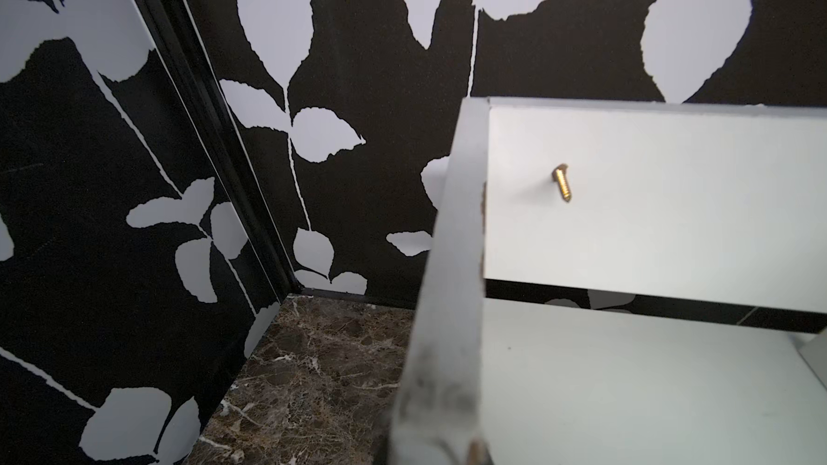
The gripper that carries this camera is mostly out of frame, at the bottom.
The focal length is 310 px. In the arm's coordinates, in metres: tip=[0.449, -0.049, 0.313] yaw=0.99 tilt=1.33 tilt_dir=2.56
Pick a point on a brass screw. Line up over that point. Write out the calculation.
Brass screw: at (558, 175)
Spot straight below the gripper: (431, 446)
Error right in the picture ≈ 0.050 m
Error up in the picture ≈ 0.077 m
Picture right, in the arm's axes = (cos(yaw), sin(yaw)) = (cos(0.99), sin(0.99)) = (0.549, 0.836)
Picture up, in the arm's axes = (-sin(yaw), cos(yaw)) = (-0.836, 0.549)
Move = error right * picture right + error up * picture up = 0.050 * (0.549, 0.836) + 0.077 * (-0.836, 0.549) = (-0.037, 0.084) m
New position = tip + move = (0.449, -0.049) + (-0.037, 0.084) = (0.412, 0.035) m
Length of the move = sqrt((-0.037)^2 + 0.084^2) = 0.092 m
Lined up before the move (within 0.02 m)? 0.092 >= 0.02, so no
